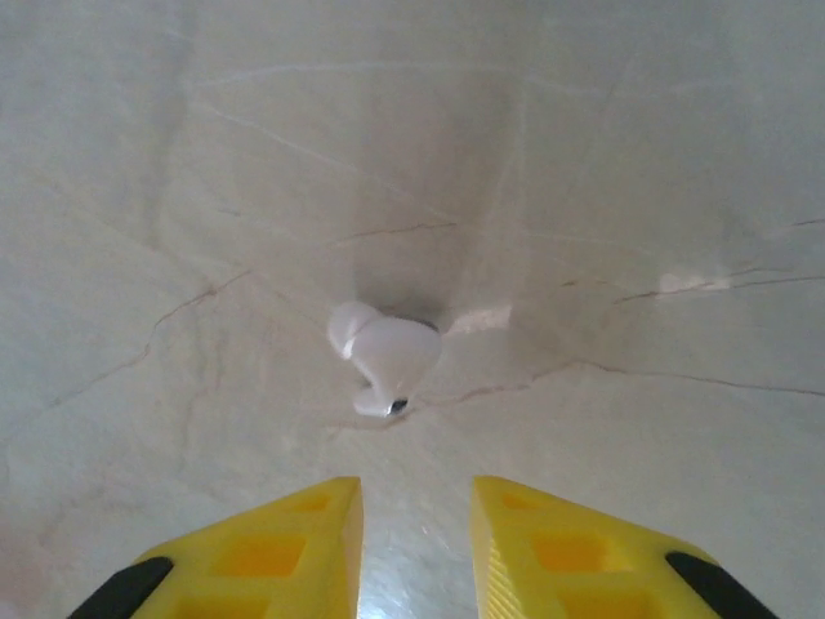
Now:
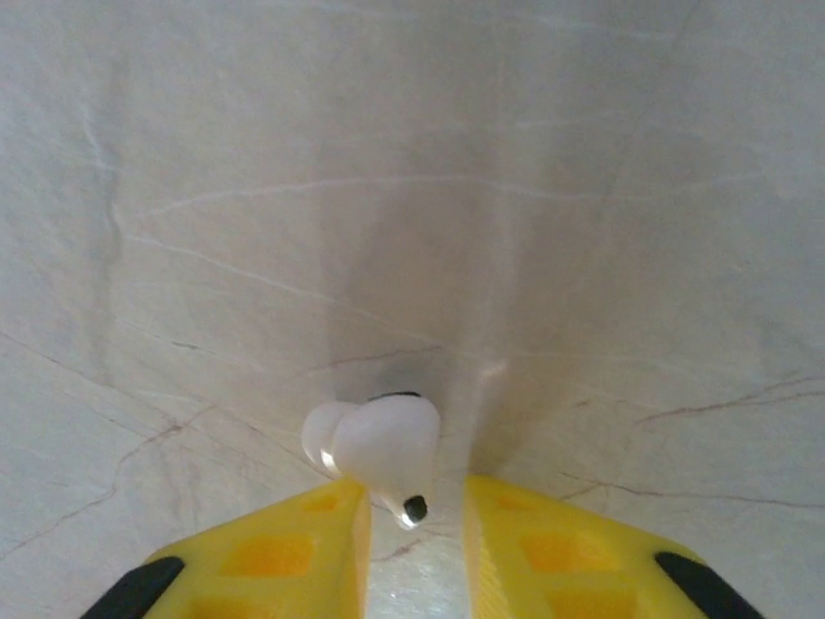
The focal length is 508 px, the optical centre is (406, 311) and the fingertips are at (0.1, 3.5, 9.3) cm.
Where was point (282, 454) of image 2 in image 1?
[304, 321]
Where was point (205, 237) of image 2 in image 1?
[260, 109]
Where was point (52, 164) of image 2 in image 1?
[131, 29]
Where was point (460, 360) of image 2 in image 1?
[471, 237]
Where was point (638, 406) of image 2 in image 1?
[616, 288]
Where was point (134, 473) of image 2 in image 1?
[168, 336]
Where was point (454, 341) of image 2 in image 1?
[467, 219]
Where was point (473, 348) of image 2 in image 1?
[483, 227]
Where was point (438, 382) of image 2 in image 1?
[450, 257]
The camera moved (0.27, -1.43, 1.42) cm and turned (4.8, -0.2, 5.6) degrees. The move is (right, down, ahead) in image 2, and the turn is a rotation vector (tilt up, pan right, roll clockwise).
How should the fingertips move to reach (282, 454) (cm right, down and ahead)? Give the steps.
Match in image 1: (304, 321)
Lens distortion: small
Without the rotation = (304, 321) rotated by (-4.8, 0.2, -5.6) degrees = (309, 374)
Parallax in y = 374 - 454 = -80 px
Pixels from centre = 374 - 311 = 63 px
Depth = (focal length * move down - pixels from centre * move ahead) / parallax = (508 * (-1.43) - 63 * 1.42) / (-80) = (-726.44 - 89.46) / (-80) = -815.9 / (-80) = 10.2 cm
Right of the camera = (x - centre x) * depth / focal length = (282 - 406) * 10.2 / 508 = -2.5 cm
Down from the camera = (y - centre y) * depth / focal length = (454 - 311) * 10.2 / 508 = 2.9 cm
From the fingertips = (right, down, depth) - fingertips = (-2.5, 2.9, 10.2) - (0.1, 3.5, 9.3) = (-2.6, -0.6, 0.9) cm
Between the fingers? maybe
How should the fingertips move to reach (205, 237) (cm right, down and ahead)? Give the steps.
Match in image 1: (260, 109)
Lens distortion: small
Without the rotation = (260, 109) rotated by (-4.8, 0.2, -5.6) degrees = (250, 171)
Parallax in y = 171 - 237 = -66 px
Pixels from centre = 171 - 311 = -140 px
Depth = (focal length * move down - pixels from centre * move ahead) / parallax = (508 * (-1.43) - (-140) * 1.42) / (-66) = (-726.44 - (-198.8)) / (-66) = -527.64 / (-66) = 8.0 cm
Right of the camera = (x - centre x) * depth / focal length = (205 - 406) * 8.0 / 508 = -3.2 cm
Down from the camera = (y - centre y) * depth / focal length = (237 - 311) * 8.0 / 508 = -1.2 cm
From the fingertips = (right, down, depth) - fingertips = (-3.2, -1.2, 8.0) - (0.1, 3.5, 9.3) = (-3.3, -4.7, -1.3) cm
Between the fingers? no
